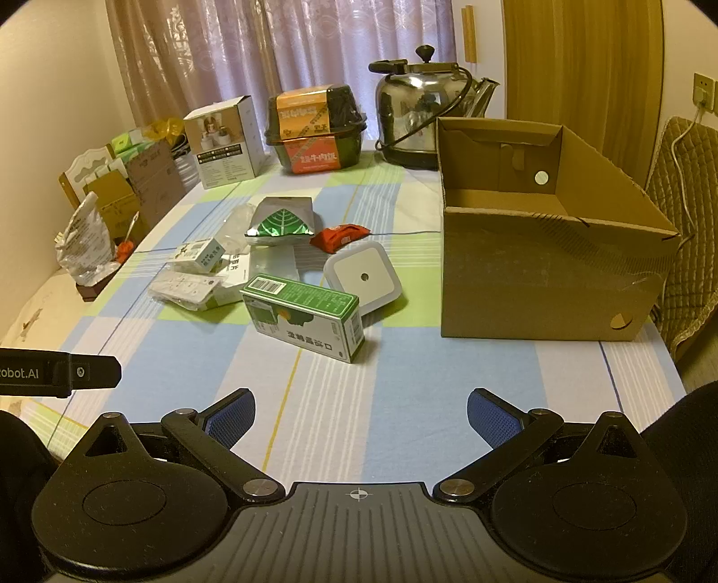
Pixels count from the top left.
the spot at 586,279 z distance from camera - 8.9 inches
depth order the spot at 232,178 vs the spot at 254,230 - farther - The spot at 232,178
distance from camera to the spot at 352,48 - 48.8 inches
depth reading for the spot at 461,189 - 20.7 inches
